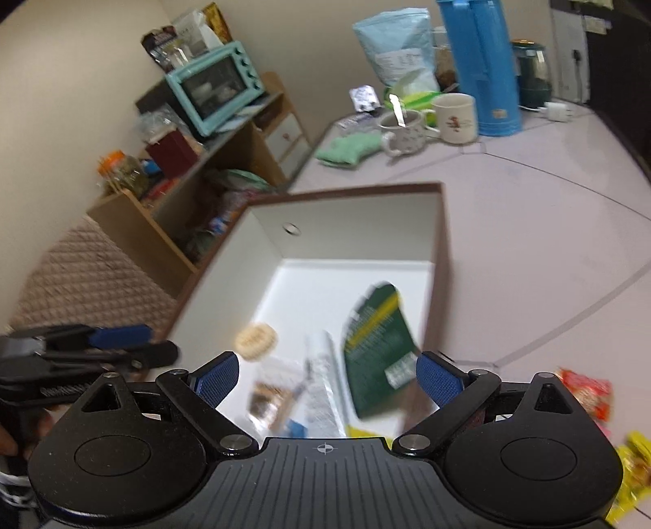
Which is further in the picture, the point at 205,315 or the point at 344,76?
the point at 344,76

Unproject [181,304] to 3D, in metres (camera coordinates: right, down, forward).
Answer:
(-0.152, 0.024, 0.297)

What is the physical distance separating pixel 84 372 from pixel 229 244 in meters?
0.250

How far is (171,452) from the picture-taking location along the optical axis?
49mm

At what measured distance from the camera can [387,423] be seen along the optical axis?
0.258 m

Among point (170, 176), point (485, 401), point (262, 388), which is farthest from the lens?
point (170, 176)

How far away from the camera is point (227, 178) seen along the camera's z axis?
1.109 m

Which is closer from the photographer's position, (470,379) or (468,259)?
(470,379)

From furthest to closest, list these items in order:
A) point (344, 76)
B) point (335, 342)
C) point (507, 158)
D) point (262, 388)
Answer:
point (344, 76)
point (507, 158)
point (335, 342)
point (262, 388)

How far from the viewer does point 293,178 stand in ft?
2.060

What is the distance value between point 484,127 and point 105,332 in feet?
2.173

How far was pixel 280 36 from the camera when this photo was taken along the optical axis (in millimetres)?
968

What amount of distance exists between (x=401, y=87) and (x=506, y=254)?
443 millimetres

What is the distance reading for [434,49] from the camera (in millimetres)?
512

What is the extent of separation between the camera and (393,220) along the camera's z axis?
0.321m

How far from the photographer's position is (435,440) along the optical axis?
0.057 metres

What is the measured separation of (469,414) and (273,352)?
0.314m

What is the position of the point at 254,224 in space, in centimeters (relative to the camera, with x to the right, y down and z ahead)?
(-9.3, -7.6, 39.0)

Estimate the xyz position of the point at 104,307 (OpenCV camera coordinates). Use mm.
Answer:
(-658, 77, 733)

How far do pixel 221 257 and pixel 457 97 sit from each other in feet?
1.678

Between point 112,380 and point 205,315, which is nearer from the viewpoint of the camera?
point 112,380

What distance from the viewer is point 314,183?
1.911 ft

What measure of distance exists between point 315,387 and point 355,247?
0.179 m
